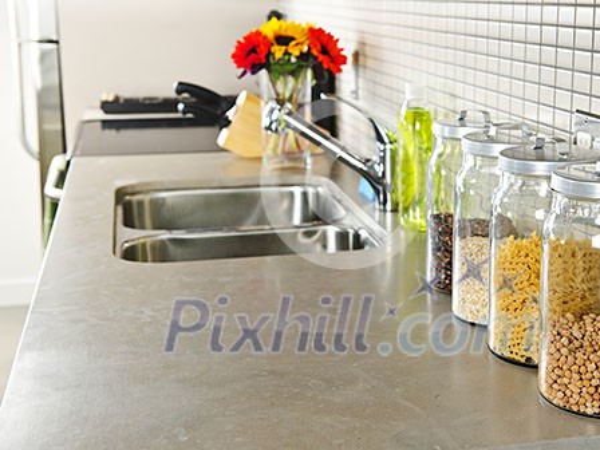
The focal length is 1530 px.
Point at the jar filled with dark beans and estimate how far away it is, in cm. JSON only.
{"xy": [445, 194], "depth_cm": 186.0}
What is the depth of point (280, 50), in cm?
260.3
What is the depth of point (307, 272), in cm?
188.1
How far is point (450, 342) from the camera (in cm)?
161.0
